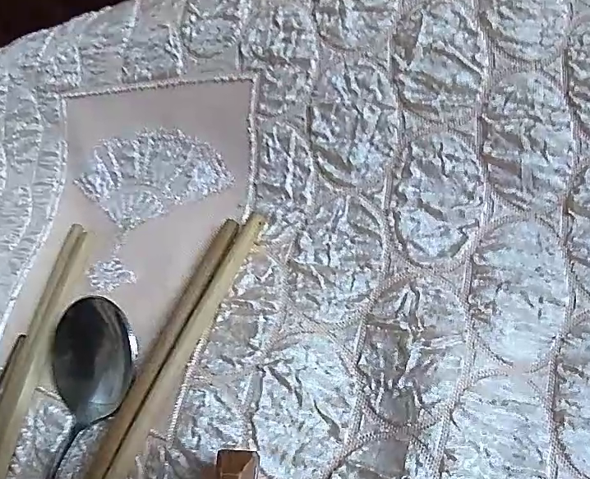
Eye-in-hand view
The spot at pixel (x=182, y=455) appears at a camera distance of 13.2 centimeters.
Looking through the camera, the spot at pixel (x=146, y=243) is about 18.2 centimeters away.
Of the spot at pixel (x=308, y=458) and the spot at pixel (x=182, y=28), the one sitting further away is the spot at pixel (x=182, y=28).
